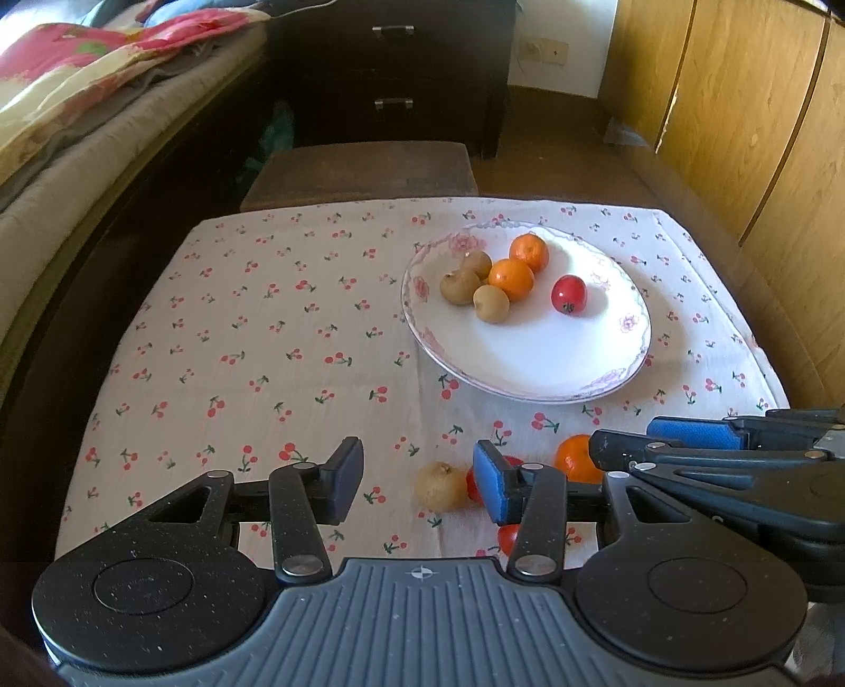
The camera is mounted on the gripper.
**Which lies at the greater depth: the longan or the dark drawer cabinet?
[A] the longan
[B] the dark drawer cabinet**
[B]

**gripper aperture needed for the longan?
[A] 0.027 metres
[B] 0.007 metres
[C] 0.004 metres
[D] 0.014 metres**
[A]

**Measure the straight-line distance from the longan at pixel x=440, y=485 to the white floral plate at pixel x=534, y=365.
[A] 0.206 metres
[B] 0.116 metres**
[B]

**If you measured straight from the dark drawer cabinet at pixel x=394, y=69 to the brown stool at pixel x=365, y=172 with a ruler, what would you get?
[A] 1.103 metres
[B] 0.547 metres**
[B]

